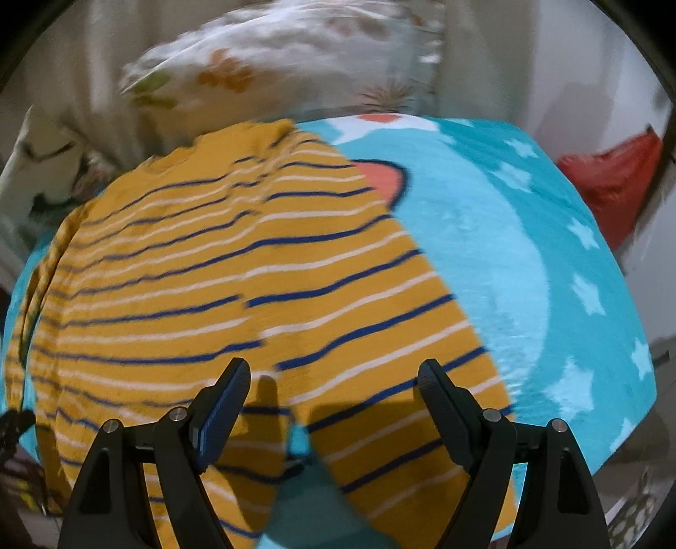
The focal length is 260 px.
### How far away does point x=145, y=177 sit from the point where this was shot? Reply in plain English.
From the lens, point x=145, y=177 is about 30.0 centimeters away.

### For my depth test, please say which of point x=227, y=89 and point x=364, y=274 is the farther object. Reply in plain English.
Of point x=227, y=89 and point x=364, y=274, the more remote from the camera is point x=227, y=89.

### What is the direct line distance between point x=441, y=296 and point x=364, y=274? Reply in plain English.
The distance from point x=441, y=296 to point x=364, y=274 is 5.6 centimeters.

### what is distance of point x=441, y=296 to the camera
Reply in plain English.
The range from the camera to point x=441, y=296 is 16.7 centimeters.

